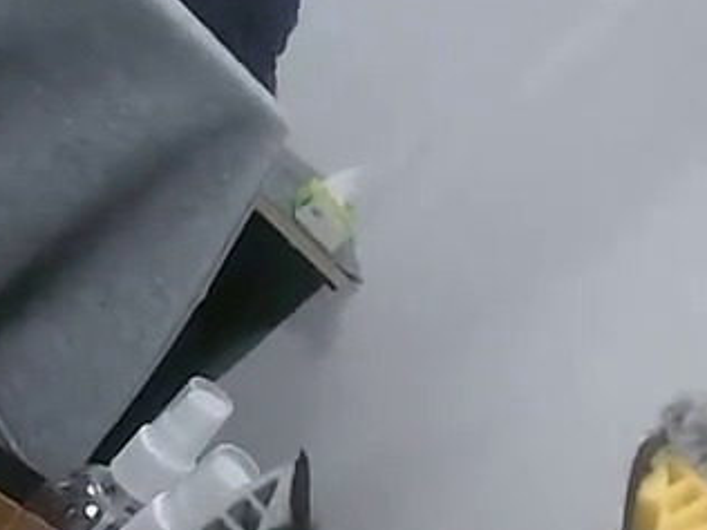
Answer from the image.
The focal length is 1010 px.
**What depth does the camera see pixel <464, 383> at?**
147.4 cm

**What depth does the camera see pixel <21, 180> at?**
57.5 cm

**What depth does the camera see pixel <412, 164> at?**
169.9 cm

**What depth does the camera see pixel <198, 421> at?**
31.5 cm

**What depth does the camera see pixel <325, 34> at?**
158.8 cm

**What depth does the camera see pixel <61, 115> at?**
56.2 cm

